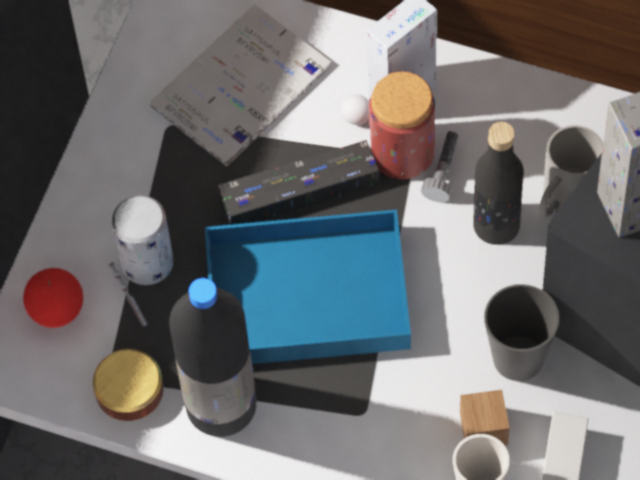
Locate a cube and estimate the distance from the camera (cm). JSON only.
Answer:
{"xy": [484, 415], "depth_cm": 317.8}

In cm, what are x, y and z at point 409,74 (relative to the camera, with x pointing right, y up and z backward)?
(11.2, 20.6, -329.8)

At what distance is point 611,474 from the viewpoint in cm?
319.3

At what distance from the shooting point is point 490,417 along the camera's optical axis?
317.6cm

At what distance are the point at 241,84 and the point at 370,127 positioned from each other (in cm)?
21.4

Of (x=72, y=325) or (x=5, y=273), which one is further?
(x=5, y=273)

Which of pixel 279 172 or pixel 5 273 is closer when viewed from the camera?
pixel 279 172

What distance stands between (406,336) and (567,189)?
277 millimetres

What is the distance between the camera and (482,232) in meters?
3.33

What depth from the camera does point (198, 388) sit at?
10.214 feet

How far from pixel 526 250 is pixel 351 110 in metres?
0.29

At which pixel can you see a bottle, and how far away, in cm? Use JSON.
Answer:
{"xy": [498, 188], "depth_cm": 321.7}

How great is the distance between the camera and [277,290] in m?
3.32

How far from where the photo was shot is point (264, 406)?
3250mm

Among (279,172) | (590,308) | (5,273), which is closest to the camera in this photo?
(590,308)

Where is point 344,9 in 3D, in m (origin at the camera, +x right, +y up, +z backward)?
(0.035, 0.334, -3.829)

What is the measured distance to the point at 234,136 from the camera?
3417mm

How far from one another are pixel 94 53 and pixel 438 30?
841 mm

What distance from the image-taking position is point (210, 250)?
10.976 ft
